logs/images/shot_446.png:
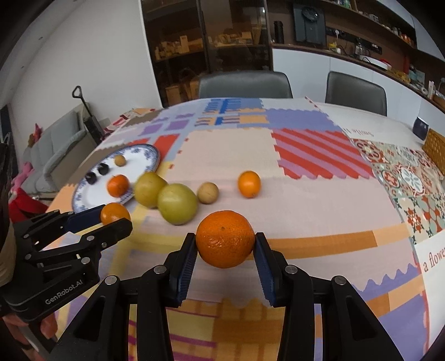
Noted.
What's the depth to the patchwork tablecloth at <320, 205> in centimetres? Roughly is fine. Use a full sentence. The patchwork tablecloth at <320, 205> is at a depth of 20 cm.
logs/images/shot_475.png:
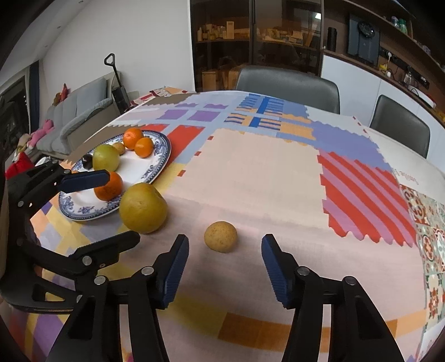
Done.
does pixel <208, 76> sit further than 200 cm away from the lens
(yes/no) No
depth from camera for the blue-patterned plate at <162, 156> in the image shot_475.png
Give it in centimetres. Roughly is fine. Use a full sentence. Measured from the camera, the blue-patterned plate at <162, 156> in the image shot_475.png is 23 cm away.
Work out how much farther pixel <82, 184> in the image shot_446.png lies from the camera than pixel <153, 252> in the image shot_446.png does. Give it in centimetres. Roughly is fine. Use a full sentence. The difference in camera distance, pixel <82, 184> in the image shot_446.png minus pixel <153, 252> in the image shot_446.png, is 11 cm.
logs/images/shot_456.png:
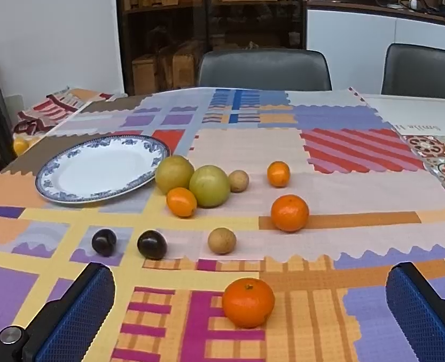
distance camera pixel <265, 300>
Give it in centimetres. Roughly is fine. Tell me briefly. Measured from the camera, pixel <265, 300> is 24 cm away.
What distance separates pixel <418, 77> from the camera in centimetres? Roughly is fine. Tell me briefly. Pixel <418, 77> sits 89 cm from the camera.
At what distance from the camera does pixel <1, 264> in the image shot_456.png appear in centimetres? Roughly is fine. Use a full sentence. Measured from the camera, pixel <1, 264> in the image shot_456.png is 31 cm away.
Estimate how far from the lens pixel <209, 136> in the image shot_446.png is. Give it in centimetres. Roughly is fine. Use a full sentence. The estimated depth of pixel <209, 136> in the image shot_446.png from the camera is 36 cm.
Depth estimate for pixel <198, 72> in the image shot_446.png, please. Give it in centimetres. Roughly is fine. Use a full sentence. Looking through the camera, pixel <198, 72> in the image shot_446.png is about 106 cm away.
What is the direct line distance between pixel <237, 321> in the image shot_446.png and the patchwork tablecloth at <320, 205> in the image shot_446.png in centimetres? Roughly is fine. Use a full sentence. Measured in 3D, the distance from pixel <237, 321> in the image shot_446.png to the patchwork tablecloth at <320, 205> in the image shot_446.png is 17 cm.
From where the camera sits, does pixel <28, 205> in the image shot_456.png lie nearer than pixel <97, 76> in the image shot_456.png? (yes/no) Yes
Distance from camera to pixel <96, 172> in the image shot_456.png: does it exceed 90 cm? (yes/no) No
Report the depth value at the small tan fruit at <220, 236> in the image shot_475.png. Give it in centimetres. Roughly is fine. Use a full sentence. The small tan fruit at <220, 236> in the image shot_475.png lies at roughly 14 cm from the camera.
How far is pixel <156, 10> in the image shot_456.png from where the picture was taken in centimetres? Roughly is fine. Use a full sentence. From where the picture was taken, pixel <156, 10> in the image shot_456.png is about 135 cm away.
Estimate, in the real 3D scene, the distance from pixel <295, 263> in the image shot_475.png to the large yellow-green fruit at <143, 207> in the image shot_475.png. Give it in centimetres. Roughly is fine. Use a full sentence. Between pixel <295, 263> in the image shot_475.png and the large yellow-green fruit at <143, 207> in the image shot_475.png, the distance is 12 cm.
